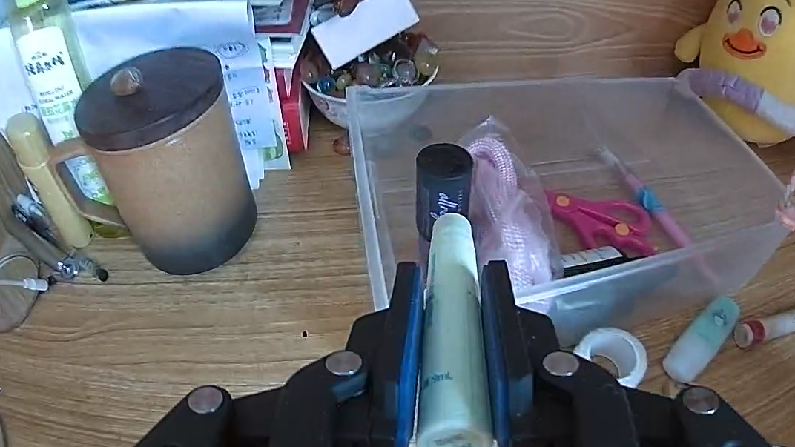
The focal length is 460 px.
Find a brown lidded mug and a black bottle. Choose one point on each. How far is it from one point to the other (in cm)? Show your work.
Brown lidded mug: at (166, 158), depth ≈ 19.1 cm
Black bottle: at (444, 187), depth ≈ 19.9 cm
Offset in the image plane ≈ 13.7 cm
Depth offset = 19.9 - 19.1 = 0.8 cm
Total distance = √(offset in the image plane² + depth offset²) = √(13.7² + 0.8²) = 13.7 cm
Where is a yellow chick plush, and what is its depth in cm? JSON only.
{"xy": [763, 54], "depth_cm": 33.7}
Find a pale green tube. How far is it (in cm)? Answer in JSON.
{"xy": [453, 336], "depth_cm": 9.7}
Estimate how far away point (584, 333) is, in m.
0.23
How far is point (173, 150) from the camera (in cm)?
19.1
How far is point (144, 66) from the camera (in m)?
0.21
